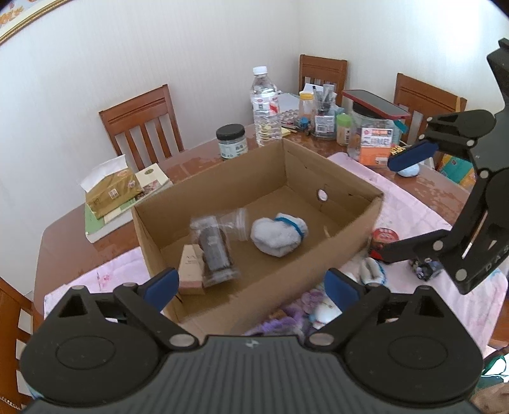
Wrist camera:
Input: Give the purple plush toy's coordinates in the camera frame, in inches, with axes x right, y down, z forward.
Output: (1.6, 4.5, 9.4)
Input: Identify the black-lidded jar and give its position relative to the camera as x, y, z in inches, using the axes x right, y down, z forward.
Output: (-1.9, -6.8, 21.5)
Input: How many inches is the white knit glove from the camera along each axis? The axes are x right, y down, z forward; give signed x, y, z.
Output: (1.5, 1.1, 13.0)
